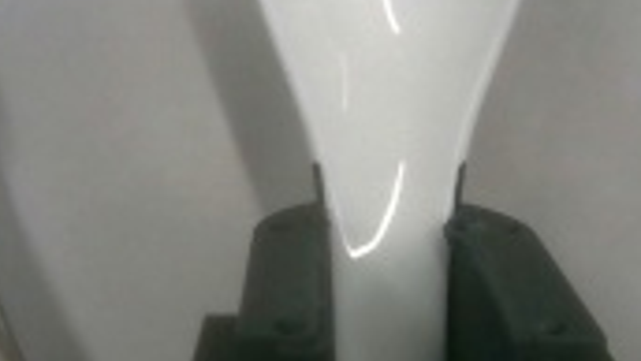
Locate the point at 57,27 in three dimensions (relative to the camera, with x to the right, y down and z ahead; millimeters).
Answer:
(-45, -26, 139)

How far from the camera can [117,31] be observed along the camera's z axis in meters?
0.139

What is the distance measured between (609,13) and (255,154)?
0.211 feet

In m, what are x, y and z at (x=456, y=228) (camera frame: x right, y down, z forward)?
(0.014, 0.005, 0.086)

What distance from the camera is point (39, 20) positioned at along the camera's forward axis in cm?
14.0

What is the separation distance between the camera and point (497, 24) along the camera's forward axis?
0.091 meters

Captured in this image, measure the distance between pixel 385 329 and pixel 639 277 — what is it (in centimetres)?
6.1

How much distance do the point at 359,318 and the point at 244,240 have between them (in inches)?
1.90

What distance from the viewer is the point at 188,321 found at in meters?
0.127

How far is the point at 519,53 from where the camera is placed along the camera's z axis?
0.137 metres

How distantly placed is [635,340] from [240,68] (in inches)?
3.03

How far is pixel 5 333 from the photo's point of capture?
0.125 m

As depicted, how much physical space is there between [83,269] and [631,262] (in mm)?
87

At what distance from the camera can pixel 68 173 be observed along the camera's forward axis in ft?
0.437

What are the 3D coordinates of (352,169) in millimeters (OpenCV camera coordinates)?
(3, -1, 84)

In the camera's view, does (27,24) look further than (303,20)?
Yes

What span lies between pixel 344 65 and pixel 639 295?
0.069 m

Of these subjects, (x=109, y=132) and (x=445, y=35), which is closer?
(x=445, y=35)

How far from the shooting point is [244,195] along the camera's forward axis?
0.432 ft

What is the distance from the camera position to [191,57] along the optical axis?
0.451 ft
